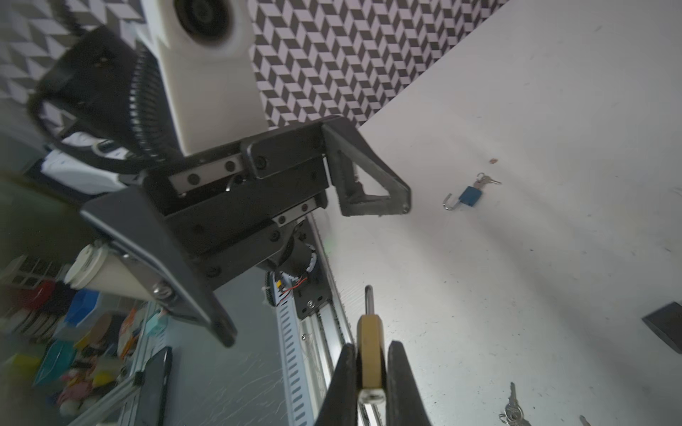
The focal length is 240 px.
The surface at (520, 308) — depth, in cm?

27.4 cm, roughly.

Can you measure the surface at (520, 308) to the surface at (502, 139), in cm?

Roughly 25.6 cm in a straight line.

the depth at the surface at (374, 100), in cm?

I'd say 64.8 cm.

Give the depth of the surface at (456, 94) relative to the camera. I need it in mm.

Roughly 493 mm from the viewpoint.

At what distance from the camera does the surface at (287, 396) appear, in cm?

Estimated at 35.1 cm.

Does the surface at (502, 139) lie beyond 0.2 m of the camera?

Yep.

